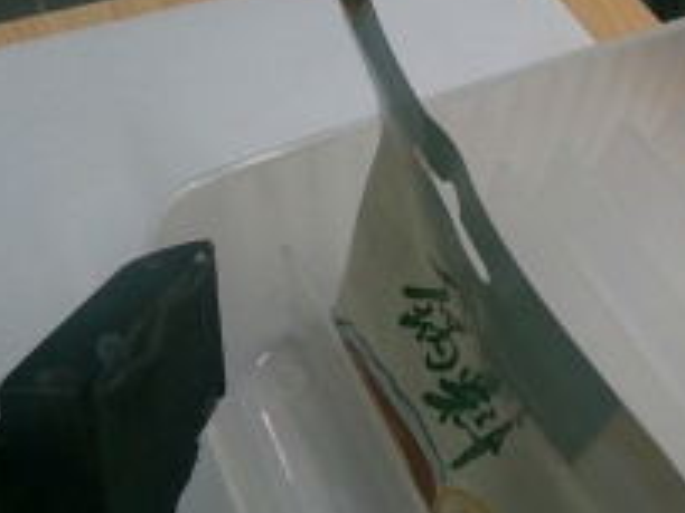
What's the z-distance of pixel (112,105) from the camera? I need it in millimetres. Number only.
333

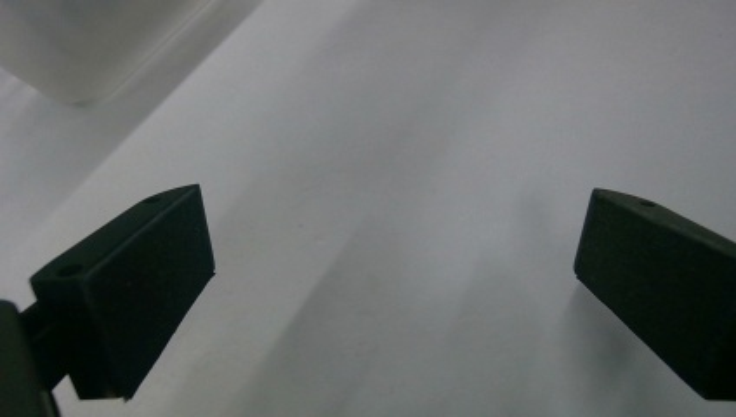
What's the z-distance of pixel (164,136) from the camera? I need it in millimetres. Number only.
179

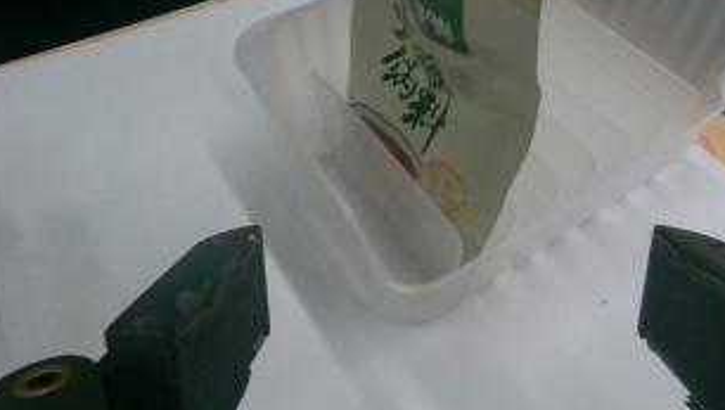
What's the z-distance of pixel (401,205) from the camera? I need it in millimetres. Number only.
248

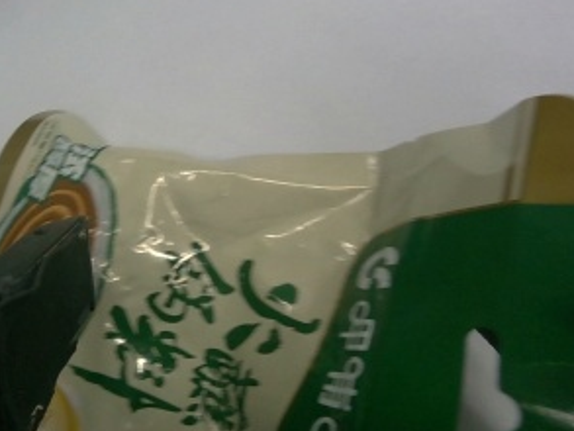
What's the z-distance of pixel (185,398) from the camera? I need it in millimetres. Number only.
110

